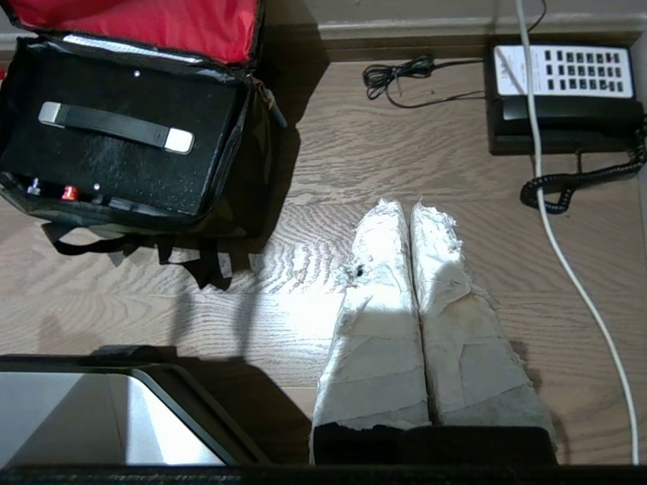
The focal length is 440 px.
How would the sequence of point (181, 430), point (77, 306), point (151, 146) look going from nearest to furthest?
1. point (181, 430)
2. point (151, 146)
3. point (77, 306)

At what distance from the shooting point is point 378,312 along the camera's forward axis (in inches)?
2.98

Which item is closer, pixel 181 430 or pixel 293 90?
pixel 181 430

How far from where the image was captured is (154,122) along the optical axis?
553 mm

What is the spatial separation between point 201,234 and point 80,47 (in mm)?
276

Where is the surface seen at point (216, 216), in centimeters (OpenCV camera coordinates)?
(-12.5, -3.0, 53.2)

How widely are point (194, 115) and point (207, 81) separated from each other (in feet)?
0.151

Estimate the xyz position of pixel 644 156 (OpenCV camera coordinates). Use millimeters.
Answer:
(445, -119, 564)

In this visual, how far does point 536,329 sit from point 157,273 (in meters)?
0.554

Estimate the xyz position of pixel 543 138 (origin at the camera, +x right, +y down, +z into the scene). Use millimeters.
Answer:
(305, -145, 582)

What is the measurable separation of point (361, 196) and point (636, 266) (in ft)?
1.322

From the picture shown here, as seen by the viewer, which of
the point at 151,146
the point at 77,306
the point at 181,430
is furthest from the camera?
the point at 77,306

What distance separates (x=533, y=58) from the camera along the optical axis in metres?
0.598

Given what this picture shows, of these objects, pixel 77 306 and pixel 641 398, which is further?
pixel 77 306

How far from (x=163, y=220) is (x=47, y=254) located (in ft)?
0.979

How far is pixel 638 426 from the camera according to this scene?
1.782 ft

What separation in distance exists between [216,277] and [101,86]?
28.8cm

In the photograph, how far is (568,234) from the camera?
1.946 ft

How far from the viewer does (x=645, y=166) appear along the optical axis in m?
0.572

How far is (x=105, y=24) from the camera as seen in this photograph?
56.5 cm

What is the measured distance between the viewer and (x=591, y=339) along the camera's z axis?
56.7 cm

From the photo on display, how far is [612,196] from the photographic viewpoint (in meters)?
0.591
